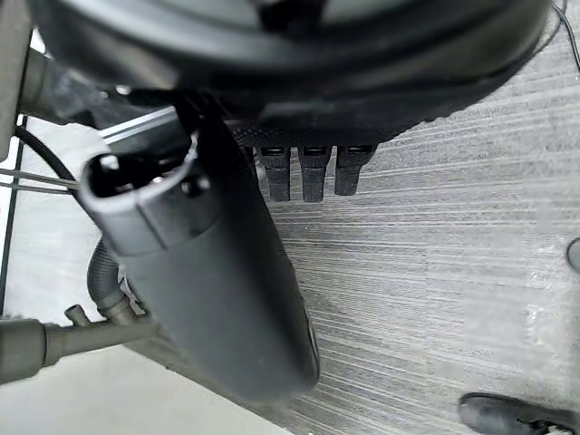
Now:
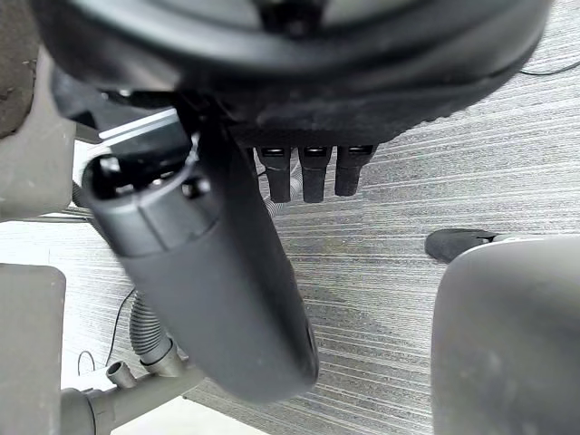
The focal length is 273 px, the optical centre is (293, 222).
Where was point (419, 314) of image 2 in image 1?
[395, 317]
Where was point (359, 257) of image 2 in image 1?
[343, 262]
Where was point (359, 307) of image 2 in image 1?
[342, 310]
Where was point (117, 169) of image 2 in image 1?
on the gripper
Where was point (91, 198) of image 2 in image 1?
on the gripper
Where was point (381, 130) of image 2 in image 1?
on the gripper
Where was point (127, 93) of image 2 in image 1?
on the gripper
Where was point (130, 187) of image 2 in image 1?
on the gripper
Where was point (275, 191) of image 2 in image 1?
on the gripper
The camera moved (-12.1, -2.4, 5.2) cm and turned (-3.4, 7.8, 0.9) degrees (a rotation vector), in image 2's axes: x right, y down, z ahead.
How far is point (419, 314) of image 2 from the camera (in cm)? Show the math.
In image 1: (395, 317)
Lens distortion: small
Corrected for the turn = (395, 317) rotated by (3.4, -7.8, -0.9) degrees = (354, 295)
Disparity in x = 354 − 419 = -65 px
Pixels from centre = 354 − 293 = 61 px
Depth = (focal length × move right − pixels from centre × move ahead) ÷ disparity = (273 × (-12.1) − 61 × 5.2) ÷ (-65) = (-3303.3 − 317.2) ÷ (-65) = -3620.5 ÷ (-65) = 55.7 cm
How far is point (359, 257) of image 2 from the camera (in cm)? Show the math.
In image 1: (343, 262)
Lens distortion: small
Corrected for the turn = (343, 262) rotated by (3.4, -7.8, -0.9) degrees = (306, 245)
Disparity in x = 306 − 359 = -53 px
Pixels from centre = 306 − 293 = 13 px
Depth = (focal length × move right − pixels from centre × move ahead) ÷ disparity = (273 × (-12.1) − 13 × 5.2) ÷ (-53) = (-3303.3 − 67.6) ÷ (-53) = -3370.9 ÷ (-53) = 63.6 cm
